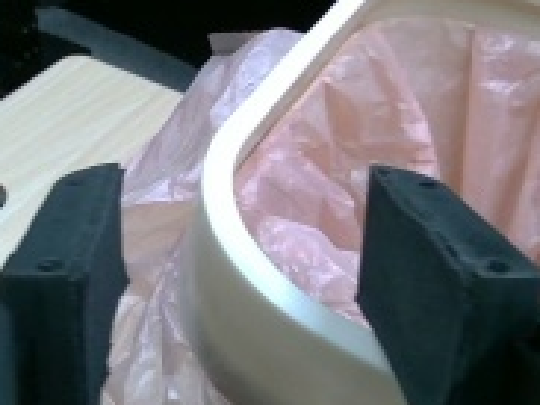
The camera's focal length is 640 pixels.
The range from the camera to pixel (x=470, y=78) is 0.23 meters.
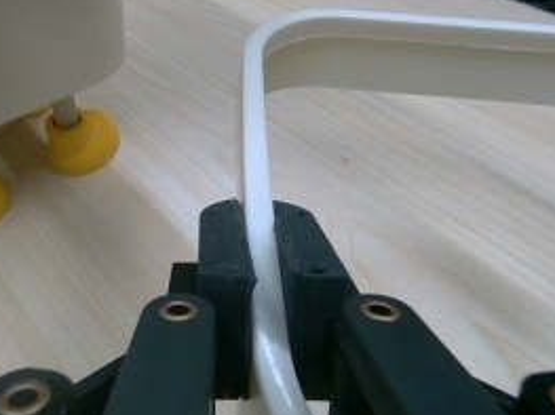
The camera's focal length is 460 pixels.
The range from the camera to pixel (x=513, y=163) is 0.30 meters.
